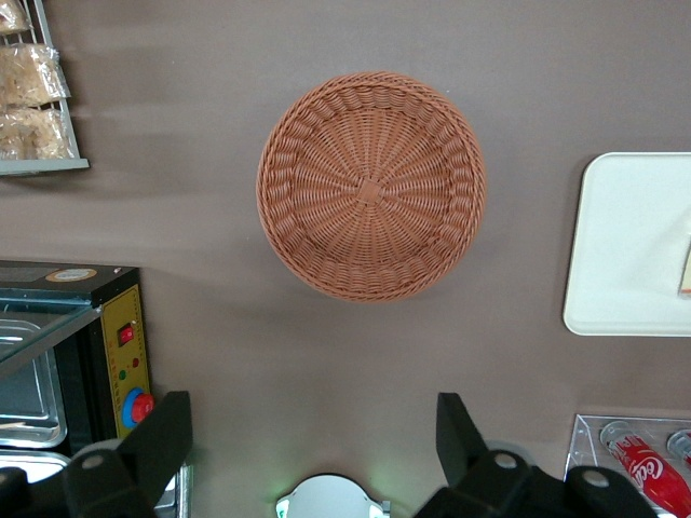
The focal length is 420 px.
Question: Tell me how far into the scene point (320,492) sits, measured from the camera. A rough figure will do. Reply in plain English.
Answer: Point (320,492) appears at a camera distance of 684 millimeters.

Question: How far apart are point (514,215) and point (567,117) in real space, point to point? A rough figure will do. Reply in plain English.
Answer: The actual distance between point (514,215) and point (567,117) is close to 143 millimeters.

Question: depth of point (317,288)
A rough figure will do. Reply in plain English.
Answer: Looking through the camera, point (317,288) is about 573 millimeters away.

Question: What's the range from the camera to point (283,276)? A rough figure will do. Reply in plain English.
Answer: From where the picture was taken, point (283,276) is about 631 millimeters away.

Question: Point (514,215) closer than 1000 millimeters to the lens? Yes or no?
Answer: Yes.

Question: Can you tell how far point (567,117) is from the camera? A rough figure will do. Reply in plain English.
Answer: Relative to the camera, point (567,117) sits at a depth of 551 millimeters.

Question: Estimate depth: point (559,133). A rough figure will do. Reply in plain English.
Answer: Along the camera's viewing axis, point (559,133) is 556 millimeters out.

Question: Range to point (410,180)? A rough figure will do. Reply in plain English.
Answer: The distance from the camera to point (410,180) is 570 millimeters.

